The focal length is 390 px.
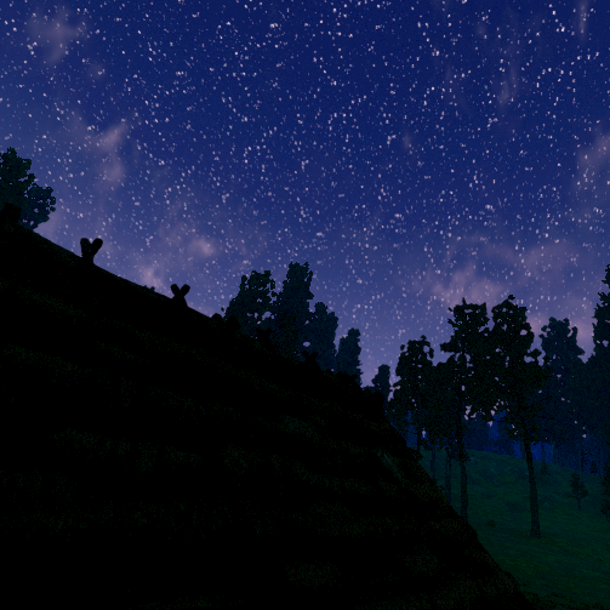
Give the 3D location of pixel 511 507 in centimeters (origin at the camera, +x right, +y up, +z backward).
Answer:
(3900, -3902, -7519)

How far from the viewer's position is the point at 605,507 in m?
66.9

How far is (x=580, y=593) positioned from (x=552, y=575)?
13.1ft

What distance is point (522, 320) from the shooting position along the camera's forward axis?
68935 mm

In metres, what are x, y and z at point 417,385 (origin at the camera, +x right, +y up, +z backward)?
(20.19, -14.86, -71.64)

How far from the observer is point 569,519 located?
69247mm

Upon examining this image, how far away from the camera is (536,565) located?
36621mm

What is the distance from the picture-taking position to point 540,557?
136 feet

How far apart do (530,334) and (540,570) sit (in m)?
38.5

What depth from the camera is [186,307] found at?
6741 mm

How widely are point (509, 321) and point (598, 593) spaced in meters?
44.8

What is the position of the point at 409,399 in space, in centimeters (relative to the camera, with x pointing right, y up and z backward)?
(1863, -1753, -7155)

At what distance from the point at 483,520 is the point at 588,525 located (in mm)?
17344

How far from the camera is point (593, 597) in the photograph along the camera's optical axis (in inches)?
1169

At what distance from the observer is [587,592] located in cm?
3077

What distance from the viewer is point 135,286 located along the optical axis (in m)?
6.18
